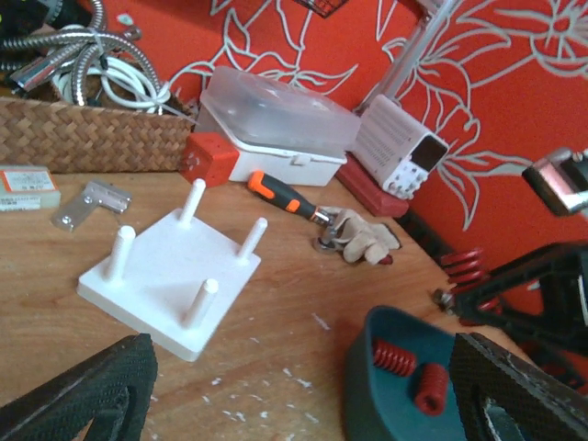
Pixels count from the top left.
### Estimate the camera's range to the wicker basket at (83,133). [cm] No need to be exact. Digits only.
38

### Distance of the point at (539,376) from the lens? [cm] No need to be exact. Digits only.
6

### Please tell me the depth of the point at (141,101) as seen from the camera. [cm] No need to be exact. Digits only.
44

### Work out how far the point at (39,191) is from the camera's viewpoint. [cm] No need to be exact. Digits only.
35

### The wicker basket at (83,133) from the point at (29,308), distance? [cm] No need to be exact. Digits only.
19

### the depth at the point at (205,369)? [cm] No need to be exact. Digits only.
31

